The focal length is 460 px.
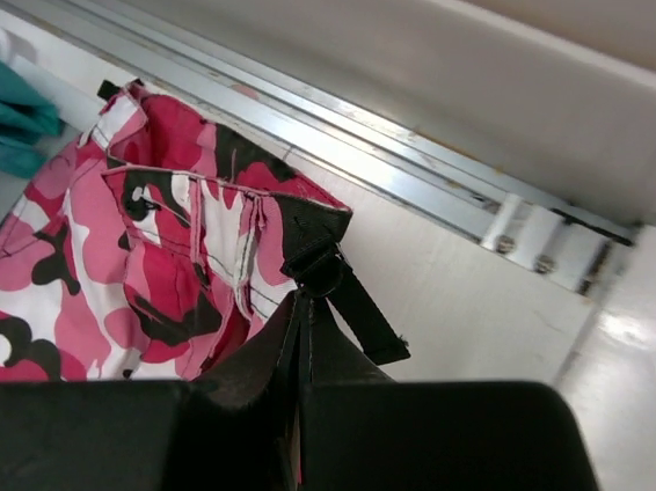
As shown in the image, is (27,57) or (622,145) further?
(27,57)

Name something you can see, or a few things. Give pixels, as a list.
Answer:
- black strap [337,275]

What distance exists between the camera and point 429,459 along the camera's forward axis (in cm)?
3.1

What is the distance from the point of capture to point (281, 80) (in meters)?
0.384

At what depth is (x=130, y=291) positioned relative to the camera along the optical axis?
0.308 meters

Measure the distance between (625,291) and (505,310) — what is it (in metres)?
0.072

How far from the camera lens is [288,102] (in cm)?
38.1

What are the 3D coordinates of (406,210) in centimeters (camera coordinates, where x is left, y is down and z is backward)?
(-5.9, -2.7, -34.9)

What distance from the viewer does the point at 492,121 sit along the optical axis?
0.281 meters

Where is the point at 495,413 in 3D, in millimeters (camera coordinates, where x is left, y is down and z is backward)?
(-12, 12, -33)

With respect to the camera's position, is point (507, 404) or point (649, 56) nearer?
point (507, 404)

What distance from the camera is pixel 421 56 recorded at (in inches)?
9.85

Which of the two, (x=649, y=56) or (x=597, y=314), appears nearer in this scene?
(x=649, y=56)

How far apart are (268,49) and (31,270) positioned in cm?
25.4

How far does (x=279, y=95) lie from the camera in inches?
15.08

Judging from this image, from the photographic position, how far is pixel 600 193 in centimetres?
29.1

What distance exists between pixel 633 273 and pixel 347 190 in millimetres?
194

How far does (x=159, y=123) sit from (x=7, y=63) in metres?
0.214
